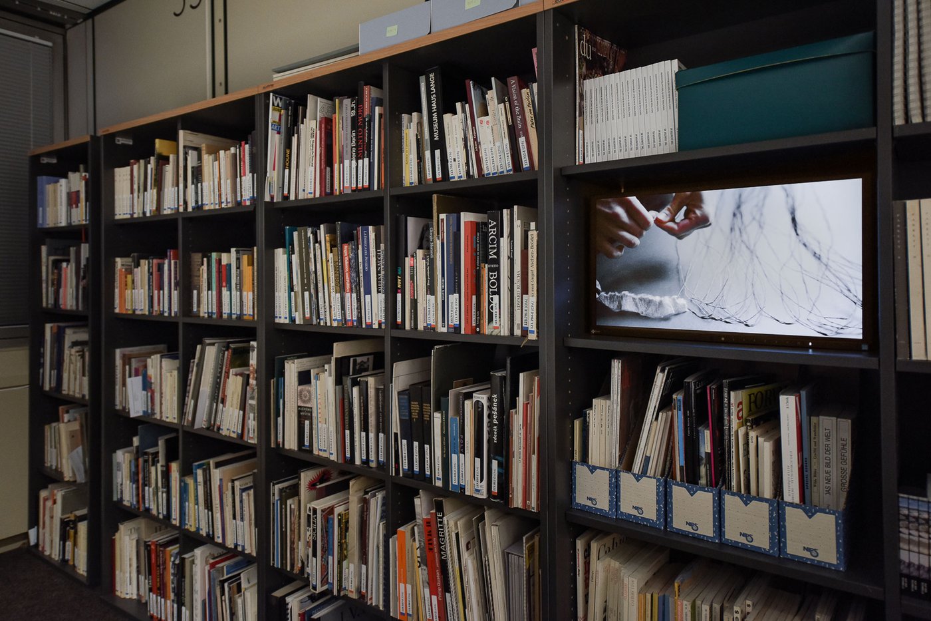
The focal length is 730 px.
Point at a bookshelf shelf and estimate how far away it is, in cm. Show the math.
Position in the image: (751, 560)
Endpoints: (566, 518), (882, 585)
Apparent span = sqrt((882 - 566)**2 + (585 - 518)**2) = 323 px
True span ~ 66.5 cm
Depth = focal length * true span / apparent span = 730 * 66.5 / 323 = 150.3 cm
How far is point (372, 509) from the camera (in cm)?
217.2
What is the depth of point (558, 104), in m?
1.729
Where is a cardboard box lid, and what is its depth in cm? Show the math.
Position in the image: (777, 58)
Endpoints: (676, 78), (873, 39)
Apparent span = sqrt((873 - 676)**2 + (78 - 39)**2) = 201 px
True span ~ 41.2 cm
Depth = focal length * true span / apparent span = 730 * 41.2 / 201 = 149.6 cm
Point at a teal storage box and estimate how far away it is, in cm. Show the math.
Position in the image: (779, 94)
Endpoints: (679, 115), (873, 76)
Apparent span = sqrt((873 - 679)**2 + (115 - 76)**2) = 198 px
True span ~ 40.8 cm
Depth = focal length * true span / apparent span = 730 * 40.8 / 198 = 150.4 cm
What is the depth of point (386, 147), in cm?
205.0
